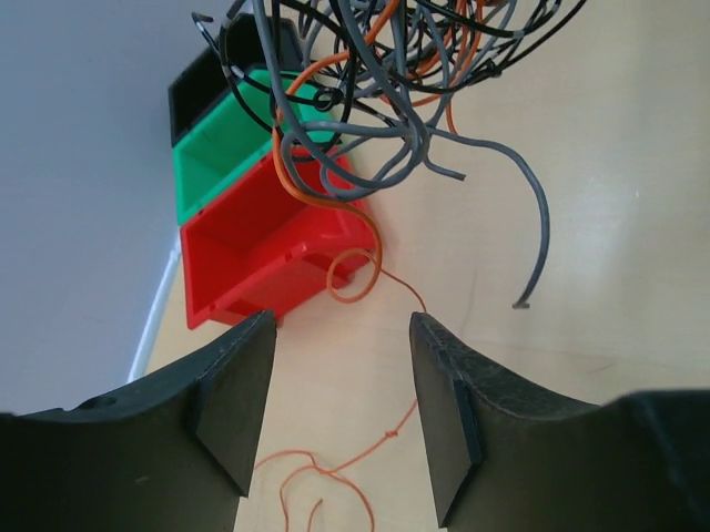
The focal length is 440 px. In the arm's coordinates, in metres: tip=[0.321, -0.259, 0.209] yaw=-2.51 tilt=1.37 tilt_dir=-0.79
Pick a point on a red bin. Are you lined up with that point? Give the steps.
Red bin: at (260, 248)
Where the gripper would land if it went straight down: (513, 391)
Gap right in the image ≈ -0.248 m
Gap up in the image ≈ 0.178 m
Image right, in the arm's axes = (cos(yaw), sin(yaw)) = (cos(-2.51), sin(-2.51)) = (-0.807, -0.590)
Image up, in the arm's axes = (-sin(yaw), cos(yaw)) = (0.590, -0.807)
Move = gap right × image right + gap up × image up = -0.248 × (-0.807, -0.590) + 0.178 × (0.590, -0.807) = (0.305, 0.003) m
Target = tip + move = (0.321, -0.259) + (0.305, 0.003) = (0.626, -0.256) m
Distance to move = √(0.305² + 0.003²) = 0.305 m
Lined up (within 0.02 m)? 0.305 ≥ 0.02, so no
